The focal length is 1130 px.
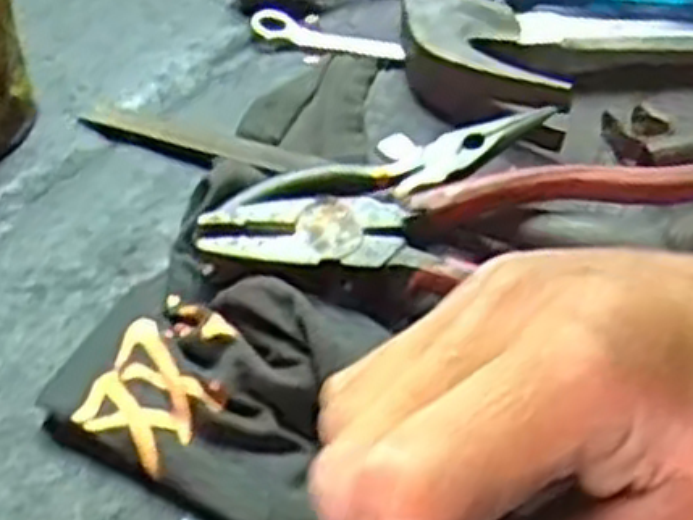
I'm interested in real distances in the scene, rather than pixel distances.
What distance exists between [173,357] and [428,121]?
18.8 centimetres

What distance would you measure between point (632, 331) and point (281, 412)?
185 mm

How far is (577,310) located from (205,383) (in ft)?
0.615

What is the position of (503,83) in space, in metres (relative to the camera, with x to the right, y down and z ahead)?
(0.067, -0.075, 0.482)

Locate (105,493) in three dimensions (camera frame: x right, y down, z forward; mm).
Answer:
(-76, 74, 360)

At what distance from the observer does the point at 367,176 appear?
1.442 feet

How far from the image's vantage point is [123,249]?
44.0cm

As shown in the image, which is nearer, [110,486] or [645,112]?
[110,486]

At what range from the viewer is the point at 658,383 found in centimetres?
20.2

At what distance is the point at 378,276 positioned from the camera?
1.327 feet

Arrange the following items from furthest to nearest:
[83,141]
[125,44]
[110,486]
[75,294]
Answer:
[125,44] → [83,141] → [75,294] → [110,486]

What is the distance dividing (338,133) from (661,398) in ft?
1.038

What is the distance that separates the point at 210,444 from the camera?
363mm

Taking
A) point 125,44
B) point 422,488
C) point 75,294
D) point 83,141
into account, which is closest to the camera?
point 422,488

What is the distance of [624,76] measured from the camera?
522mm

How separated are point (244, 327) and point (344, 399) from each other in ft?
0.476

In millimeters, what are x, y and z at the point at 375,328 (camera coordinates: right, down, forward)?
(11, 25, 405)

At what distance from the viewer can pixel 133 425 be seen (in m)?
0.359

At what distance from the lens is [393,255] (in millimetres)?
404

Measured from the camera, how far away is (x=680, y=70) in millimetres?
523

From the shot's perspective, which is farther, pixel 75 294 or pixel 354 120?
pixel 354 120

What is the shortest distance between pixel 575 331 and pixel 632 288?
0.057 feet
